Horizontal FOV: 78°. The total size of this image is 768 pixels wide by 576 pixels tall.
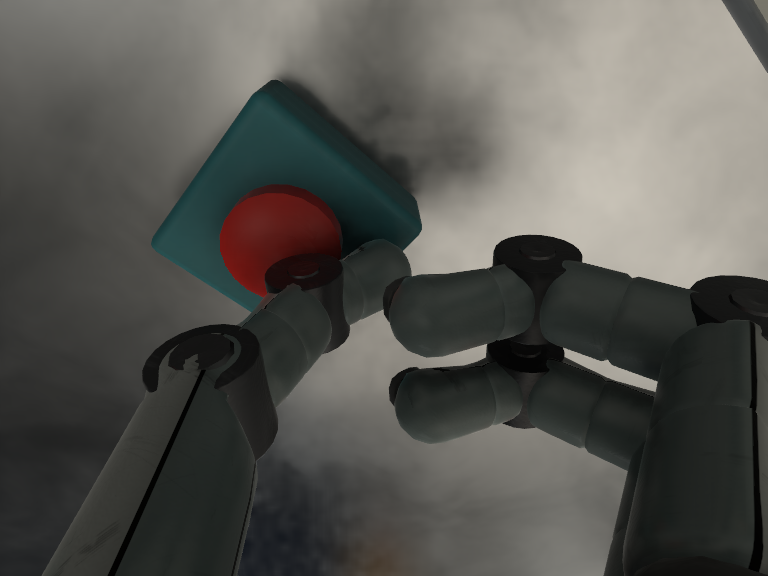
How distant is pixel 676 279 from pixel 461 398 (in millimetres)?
119

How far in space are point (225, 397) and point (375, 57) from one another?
0.10m

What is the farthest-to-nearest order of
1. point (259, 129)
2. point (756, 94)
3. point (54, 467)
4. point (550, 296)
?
point (54, 467) → point (756, 94) → point (259, 129) → point (550, 296)

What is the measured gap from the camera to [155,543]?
5.4 cm

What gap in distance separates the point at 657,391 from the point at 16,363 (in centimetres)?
21.4

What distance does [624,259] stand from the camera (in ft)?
0.54

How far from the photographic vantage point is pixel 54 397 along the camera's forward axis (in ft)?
0.63

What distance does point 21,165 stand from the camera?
0.14 metres

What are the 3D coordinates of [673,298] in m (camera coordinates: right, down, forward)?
(0.045, 0.002, 0.073)

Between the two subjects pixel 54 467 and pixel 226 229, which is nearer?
pixel 226 229

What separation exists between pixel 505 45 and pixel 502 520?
0.22 metres

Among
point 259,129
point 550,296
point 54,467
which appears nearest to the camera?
point 550,296

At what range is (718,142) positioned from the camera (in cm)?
14.3

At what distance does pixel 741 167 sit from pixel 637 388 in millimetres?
101

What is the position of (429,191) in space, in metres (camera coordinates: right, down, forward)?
(0.014, -0.031, 0.149)

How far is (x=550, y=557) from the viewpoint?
0.26 meters

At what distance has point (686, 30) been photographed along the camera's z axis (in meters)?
0.13

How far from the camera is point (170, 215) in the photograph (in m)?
0.13

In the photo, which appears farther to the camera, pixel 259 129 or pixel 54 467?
pixel 54 467

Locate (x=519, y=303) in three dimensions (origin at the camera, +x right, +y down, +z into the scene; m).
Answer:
(0.024, 0.003, 0.084)

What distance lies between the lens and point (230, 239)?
0.394ft

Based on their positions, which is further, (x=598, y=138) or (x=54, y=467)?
(x=54, y=467)

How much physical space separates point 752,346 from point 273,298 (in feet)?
0.26
